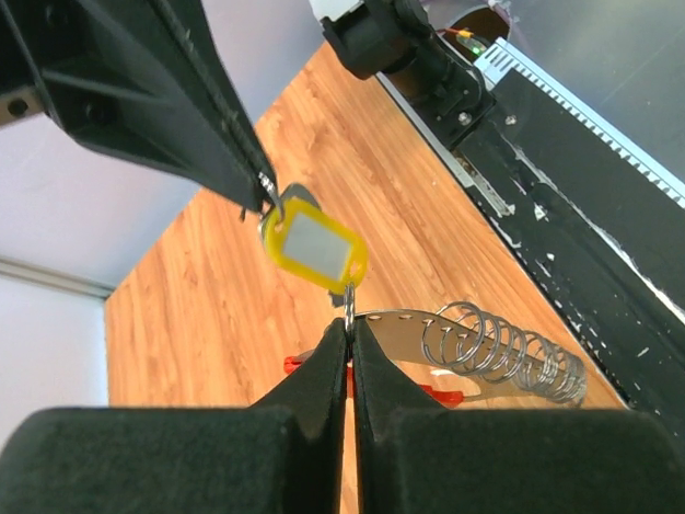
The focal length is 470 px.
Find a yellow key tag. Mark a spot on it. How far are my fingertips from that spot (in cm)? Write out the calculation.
Where the fingertips would meet: at (350, 326), depth ≈ 14.9 cm
Yellow key tag: at (314, 247), depth ≈ 14.7 cm
Ahead = object depth − fingertip depth = 14.7 − 14.9 = -0.2 cm
Right of the fingertips ≈ -1.1 cm
Down from the fingertips ≈ -2.5 cm
Straight-line distance = √(ahead² + right² + down²) = √((-0.2)² + (-1.1)² + (-2.5)²) = 2.7 cm
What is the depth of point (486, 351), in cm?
17.2
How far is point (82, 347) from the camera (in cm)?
90.3
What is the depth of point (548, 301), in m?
0.398
